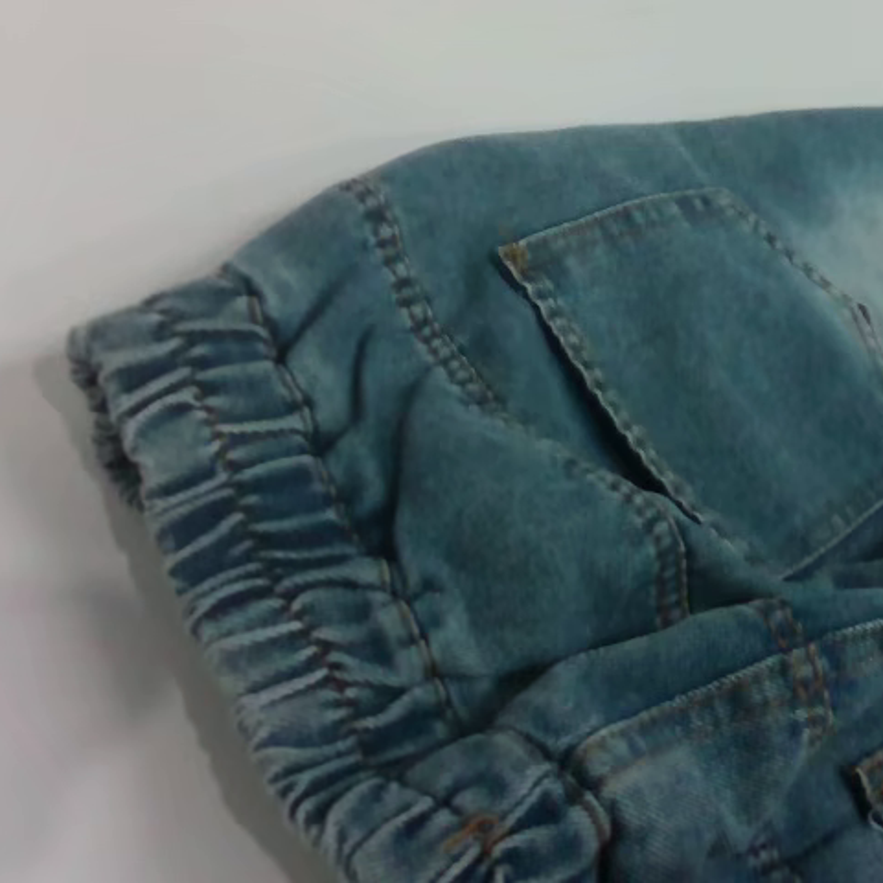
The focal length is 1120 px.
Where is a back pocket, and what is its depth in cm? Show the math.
Pixel: (738, 372)
Endpoints: (620, 205), (855, 525)
Apparent size = √((855 - 620)² + (525 - 205)²) = 397 px
Real size ≈ 12.6 cm
Distance = focal length × real size / apparent size = 1120 × 12.6 / 397 = 35.5 cm
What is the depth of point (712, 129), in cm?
41.1
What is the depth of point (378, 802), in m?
0.231
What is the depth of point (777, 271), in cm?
38.8
